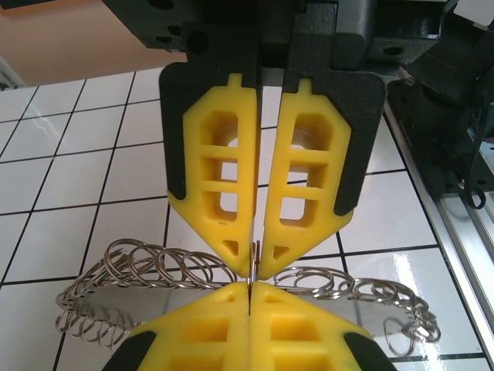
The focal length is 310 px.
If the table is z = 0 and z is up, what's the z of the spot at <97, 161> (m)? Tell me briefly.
Measured up from the table, the spot at <97, 161> is at 0.000m.
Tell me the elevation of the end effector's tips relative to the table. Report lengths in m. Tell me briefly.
To bring its tips level with the table, the hand must descend 0.224m.
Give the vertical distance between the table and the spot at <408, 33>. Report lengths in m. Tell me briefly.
The spot at <408, 33> is 0.264m above the table.
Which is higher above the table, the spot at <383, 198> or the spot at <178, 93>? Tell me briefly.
Of the spot at <383, 198> and the spot at <178, 93>, the spot at <178, 93> is higher.
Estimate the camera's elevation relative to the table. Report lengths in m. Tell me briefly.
The camera is 0.320m above the table.
